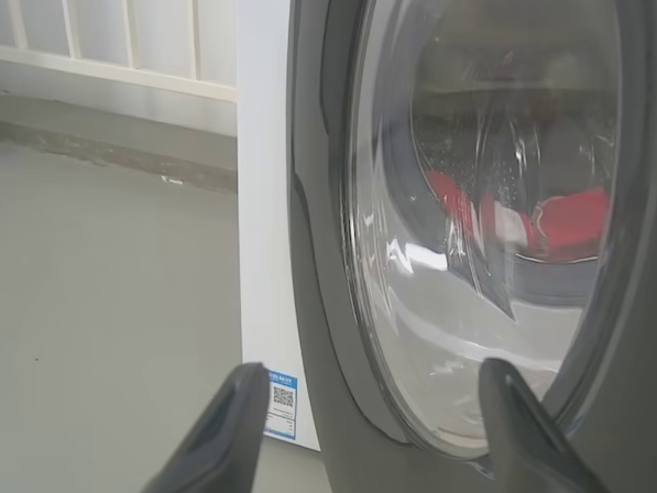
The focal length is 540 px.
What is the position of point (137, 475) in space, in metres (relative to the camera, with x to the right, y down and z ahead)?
(-0.251, 0.301, 0.682)

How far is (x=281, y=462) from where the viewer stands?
71.3cm

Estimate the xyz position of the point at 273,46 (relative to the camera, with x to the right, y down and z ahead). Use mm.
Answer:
(-45, -169, 495)

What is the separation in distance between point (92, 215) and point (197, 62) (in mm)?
481

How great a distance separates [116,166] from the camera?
64.63 inches

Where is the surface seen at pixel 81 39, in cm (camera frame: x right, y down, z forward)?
(-65.1, -54.5, 156.3)

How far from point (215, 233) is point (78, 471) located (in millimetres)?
732

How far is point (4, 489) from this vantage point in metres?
0.66

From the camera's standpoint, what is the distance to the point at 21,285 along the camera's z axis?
3.578ft

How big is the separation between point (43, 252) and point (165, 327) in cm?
42.1

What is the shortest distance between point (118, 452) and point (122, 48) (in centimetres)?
118.1

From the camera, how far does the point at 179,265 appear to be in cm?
119.4

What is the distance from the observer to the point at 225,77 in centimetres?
151.2

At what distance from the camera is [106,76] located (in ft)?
5.21

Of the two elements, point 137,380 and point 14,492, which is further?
point 137,380

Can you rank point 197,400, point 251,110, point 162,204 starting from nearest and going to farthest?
point 251,110
point 197,400
point 162,204

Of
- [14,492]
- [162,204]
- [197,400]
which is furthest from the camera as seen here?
[162,204]

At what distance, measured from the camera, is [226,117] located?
5.477 ft

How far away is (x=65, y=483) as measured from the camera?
66.9 cm

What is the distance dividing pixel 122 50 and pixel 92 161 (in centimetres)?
33.1

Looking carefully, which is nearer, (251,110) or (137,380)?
(251,110)

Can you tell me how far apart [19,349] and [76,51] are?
97.4cm

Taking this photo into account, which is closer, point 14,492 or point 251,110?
point 251,110
